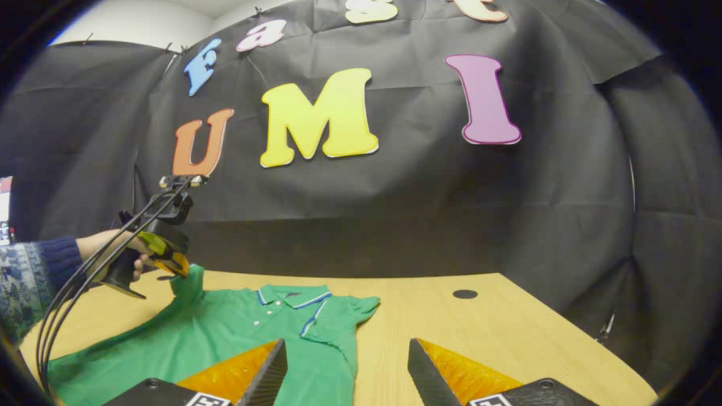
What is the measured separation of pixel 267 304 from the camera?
45.3cm

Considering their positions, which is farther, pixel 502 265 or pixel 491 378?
pixel 502 265

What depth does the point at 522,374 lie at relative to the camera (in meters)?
0.185

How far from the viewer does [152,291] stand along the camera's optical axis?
1.553ft

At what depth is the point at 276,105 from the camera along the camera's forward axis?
0.717m

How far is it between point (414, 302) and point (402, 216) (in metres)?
0.244

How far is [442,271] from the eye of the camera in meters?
0.627

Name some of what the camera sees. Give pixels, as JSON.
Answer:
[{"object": "sleeve", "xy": [189, 286]}]

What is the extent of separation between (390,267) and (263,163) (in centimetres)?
48.9

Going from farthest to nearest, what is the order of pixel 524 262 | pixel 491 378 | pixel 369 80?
pixel 369 80 → pixel 524 262 → pixel 491 378

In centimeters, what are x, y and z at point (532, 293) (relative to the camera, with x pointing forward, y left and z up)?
(53.3, -47.3, -25.7)

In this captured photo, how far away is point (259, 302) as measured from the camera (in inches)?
18.21

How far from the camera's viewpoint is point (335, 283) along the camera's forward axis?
2.027 ft

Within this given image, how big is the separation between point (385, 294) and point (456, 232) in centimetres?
24.9

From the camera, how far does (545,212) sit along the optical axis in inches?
20.78

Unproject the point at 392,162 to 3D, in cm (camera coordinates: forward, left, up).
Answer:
(61.7, -7.8, 11.3)

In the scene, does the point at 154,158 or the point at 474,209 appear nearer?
the point at 474,209

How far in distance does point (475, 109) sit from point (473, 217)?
311mm
